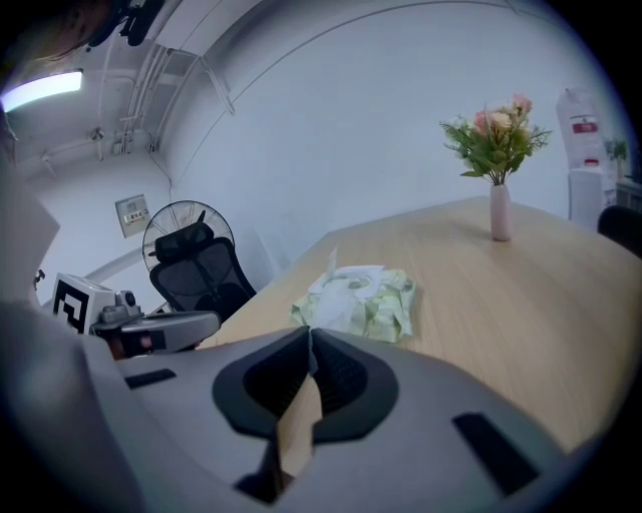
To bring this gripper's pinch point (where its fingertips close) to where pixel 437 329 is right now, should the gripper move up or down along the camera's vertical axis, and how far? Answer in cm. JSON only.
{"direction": "down", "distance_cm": 3.9}

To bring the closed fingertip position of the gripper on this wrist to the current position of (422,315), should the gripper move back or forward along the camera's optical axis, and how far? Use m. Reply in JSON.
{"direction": "forward", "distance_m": 0.072}

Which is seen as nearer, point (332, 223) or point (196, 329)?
point (196, 329)

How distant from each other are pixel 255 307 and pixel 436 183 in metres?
1.014

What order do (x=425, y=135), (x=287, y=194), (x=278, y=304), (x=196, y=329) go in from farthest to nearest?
1. (x=287, y=194)
2. (x=425, y=135)
3. (x=278, y=304)
4. (x=196, y=329)

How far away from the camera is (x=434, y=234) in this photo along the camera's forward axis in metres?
0.383

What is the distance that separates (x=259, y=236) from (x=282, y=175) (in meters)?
0.604

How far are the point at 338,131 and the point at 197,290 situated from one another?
1217 millimetres

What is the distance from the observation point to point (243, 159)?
1079mm

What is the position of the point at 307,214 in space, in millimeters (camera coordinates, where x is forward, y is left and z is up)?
(1064, 55, 294)

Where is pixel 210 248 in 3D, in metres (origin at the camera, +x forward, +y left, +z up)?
(0.829, 0.647, 0.043)

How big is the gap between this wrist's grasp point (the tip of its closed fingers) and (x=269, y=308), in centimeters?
28.3

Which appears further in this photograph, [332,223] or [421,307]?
[332,223]

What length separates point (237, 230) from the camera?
1.463 m

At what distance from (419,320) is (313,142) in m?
1.046

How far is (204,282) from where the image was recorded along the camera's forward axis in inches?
29.48

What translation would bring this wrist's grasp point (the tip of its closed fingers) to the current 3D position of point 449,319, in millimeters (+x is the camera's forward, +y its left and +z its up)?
(45, -183, -30)

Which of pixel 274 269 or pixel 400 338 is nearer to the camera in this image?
pixel 400 338

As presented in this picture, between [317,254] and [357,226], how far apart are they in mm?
370

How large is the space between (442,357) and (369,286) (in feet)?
0.394

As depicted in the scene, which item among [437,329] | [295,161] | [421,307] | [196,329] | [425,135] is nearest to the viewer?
[196,329]

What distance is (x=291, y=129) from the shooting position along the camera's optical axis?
0.837 metres

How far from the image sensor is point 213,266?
815mm

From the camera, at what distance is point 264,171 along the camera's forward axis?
1053mm

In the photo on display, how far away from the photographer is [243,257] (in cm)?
160.1

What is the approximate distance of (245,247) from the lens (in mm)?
1517

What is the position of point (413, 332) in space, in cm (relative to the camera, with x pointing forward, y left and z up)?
(16.3, -12.7, -9.8)
